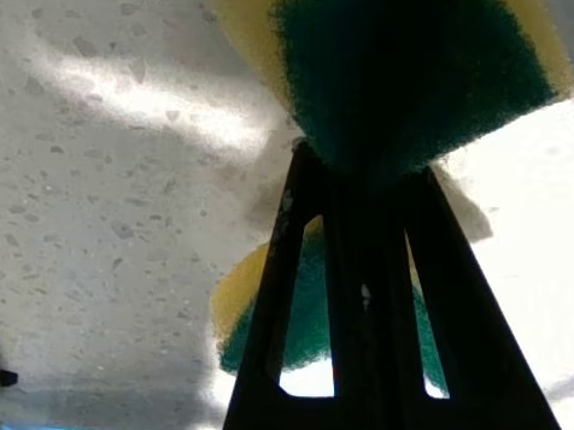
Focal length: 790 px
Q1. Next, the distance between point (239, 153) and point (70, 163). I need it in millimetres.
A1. Straight line: 37 millimetres.

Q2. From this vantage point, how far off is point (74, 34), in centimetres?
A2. It's roughly 13.9 centimetres from the lens.

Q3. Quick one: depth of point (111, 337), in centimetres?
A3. The camera is 21.5 centimetres from point (111, 337).

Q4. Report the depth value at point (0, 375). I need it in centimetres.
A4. Roughly 23.6 centimetres from the viewpoint.

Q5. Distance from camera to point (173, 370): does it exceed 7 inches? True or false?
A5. true

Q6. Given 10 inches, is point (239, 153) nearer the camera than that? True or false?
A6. true

